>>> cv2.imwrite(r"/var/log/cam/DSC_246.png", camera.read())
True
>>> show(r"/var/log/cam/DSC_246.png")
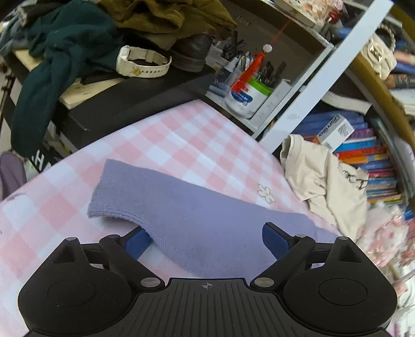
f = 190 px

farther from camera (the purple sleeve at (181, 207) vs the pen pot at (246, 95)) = the pen pot
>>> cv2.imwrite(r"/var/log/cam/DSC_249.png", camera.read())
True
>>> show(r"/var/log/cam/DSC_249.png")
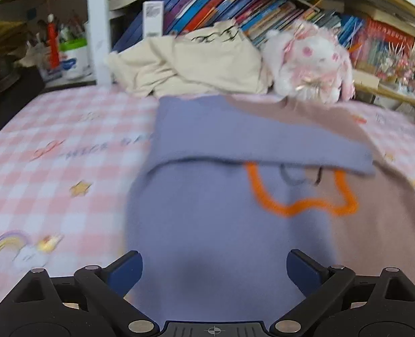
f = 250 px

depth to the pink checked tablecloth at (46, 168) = 0.288m
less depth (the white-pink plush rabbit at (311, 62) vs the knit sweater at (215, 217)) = the knit sweater
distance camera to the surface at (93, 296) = 0.069m
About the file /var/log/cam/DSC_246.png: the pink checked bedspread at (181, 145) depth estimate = 0.259m
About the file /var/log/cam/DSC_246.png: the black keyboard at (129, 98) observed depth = 0.223m
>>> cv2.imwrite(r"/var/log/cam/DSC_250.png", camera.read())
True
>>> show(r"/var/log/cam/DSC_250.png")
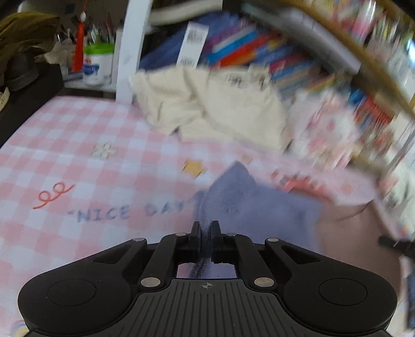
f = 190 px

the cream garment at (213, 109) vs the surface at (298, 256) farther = the cream garment at (213, 109)
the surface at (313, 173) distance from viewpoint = 0.393m
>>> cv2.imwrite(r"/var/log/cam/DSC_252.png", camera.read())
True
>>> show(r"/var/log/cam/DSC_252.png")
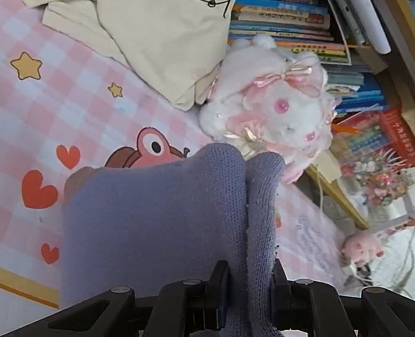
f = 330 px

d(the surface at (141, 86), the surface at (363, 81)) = 0.383m
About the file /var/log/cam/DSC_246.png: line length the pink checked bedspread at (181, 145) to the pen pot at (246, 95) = 0.259m
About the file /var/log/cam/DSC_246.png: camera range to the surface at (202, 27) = 0.248m
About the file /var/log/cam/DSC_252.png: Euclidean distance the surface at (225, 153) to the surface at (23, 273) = 0.173m
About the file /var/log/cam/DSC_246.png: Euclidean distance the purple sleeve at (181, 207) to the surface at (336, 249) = 0.142m
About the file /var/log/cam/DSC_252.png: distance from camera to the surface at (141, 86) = 0.387m
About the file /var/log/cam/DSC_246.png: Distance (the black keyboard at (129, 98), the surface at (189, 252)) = 0.199m
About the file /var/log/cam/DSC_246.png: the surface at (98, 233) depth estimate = 0.129m
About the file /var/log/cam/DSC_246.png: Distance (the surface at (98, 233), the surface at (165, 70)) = 0.262m
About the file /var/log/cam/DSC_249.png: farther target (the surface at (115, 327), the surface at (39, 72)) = the surface at (39, 72)
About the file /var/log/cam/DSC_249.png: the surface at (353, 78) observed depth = 0.552m
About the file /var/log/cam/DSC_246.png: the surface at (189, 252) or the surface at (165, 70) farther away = the surface at (165, 70)
